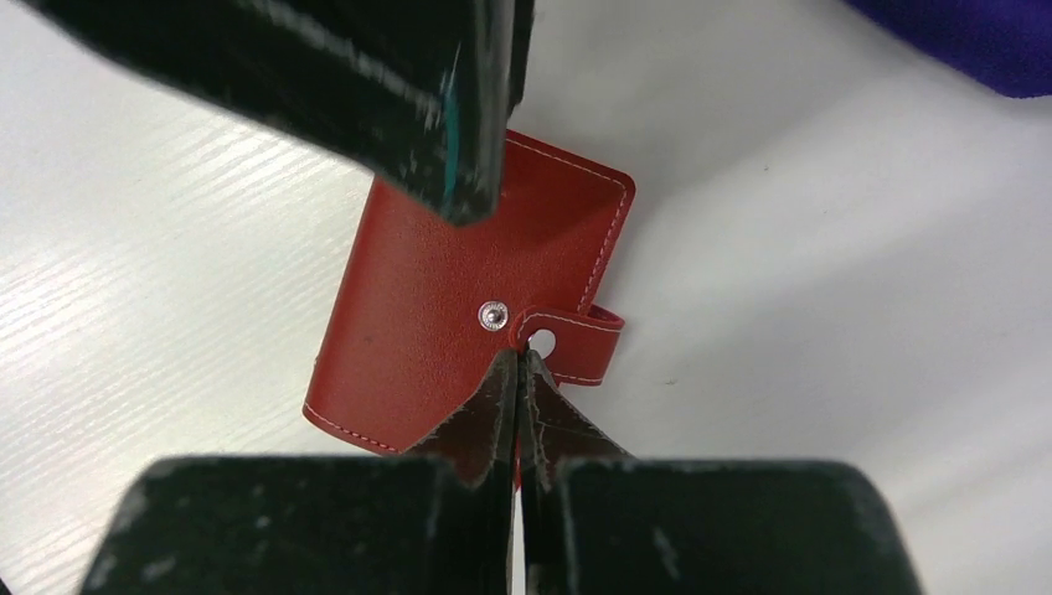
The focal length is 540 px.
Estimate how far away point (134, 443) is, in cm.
18.9
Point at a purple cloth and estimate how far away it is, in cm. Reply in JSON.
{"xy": [988, 36], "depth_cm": 15.1}
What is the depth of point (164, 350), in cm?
18.4
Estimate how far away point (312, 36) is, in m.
0.080
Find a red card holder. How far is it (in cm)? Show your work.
Pixel: (450, 294)
Endpoints: (349, 262), (614, 344)
Apparent span = √((614 - 349)² + (344 - 262)²) = 277 px
Real span ≈ 8.3 cm
Depth = focal length × real span / apparent span = 540 × 8.3 / 277 = 16.2 cm
